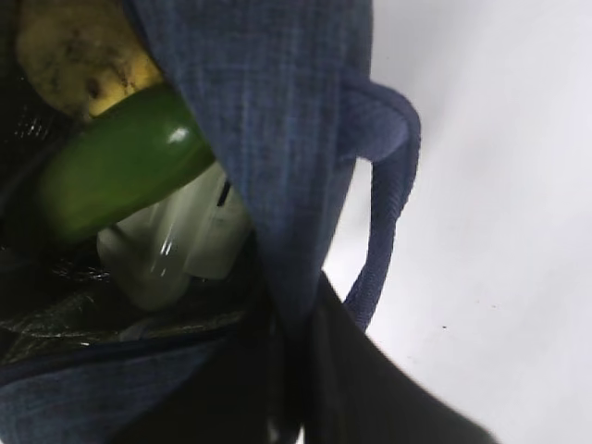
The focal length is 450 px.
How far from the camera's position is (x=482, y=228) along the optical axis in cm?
29.9

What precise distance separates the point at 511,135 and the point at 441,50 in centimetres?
7.1

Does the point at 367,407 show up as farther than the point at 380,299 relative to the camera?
No

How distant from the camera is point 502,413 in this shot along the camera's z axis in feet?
1.012

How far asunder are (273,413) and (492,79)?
285 mm

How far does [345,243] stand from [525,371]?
0.148 m

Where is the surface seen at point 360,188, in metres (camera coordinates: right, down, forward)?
(0.040, -0.011, 0.294)

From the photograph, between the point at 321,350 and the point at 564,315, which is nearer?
the point at 321,350

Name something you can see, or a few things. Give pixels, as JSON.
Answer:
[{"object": "handle", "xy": [383, 213]}]

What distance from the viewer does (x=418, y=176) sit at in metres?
0.298

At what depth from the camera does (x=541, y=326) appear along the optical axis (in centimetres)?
30.4

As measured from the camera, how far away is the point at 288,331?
0.092 metres

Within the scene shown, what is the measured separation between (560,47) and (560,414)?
24.3 cm

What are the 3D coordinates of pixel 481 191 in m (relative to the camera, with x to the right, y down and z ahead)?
(0.120, -0.009, 0.298)

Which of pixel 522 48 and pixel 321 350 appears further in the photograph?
pixel 522 48

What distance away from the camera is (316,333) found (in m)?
0.086

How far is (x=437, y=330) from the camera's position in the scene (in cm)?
30.4

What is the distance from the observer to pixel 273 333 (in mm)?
85
